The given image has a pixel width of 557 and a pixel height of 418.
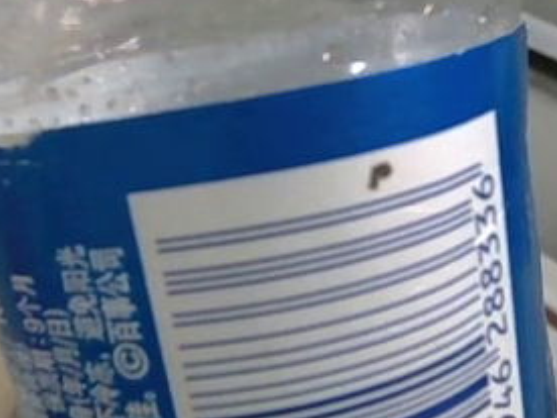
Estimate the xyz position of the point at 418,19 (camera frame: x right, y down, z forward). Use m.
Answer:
(0.011, -0.015, 0.063)

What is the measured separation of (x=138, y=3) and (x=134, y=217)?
17 mm

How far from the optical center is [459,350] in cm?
6.3

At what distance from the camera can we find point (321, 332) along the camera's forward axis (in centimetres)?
5.8

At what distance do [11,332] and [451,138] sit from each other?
0.039 metres

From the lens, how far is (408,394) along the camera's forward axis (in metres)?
0.061

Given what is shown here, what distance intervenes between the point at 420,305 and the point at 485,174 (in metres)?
0.012

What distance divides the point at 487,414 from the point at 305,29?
3.5 centimetres

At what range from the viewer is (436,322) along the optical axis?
0.061 meters

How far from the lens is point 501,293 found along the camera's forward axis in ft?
0.216

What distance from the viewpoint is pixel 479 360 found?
0.210 feet

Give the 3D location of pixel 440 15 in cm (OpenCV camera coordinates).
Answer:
(1.3, -1.6, 6.4)

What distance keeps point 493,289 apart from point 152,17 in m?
0.035

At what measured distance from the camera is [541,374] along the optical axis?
7.3 centimetres

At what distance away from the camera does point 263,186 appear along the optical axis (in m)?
0.056

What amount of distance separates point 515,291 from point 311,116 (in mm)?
26

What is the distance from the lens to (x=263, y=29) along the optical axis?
0.060 metres

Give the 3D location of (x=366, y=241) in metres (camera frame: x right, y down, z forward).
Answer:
(0.006, 0.002, 0.058)
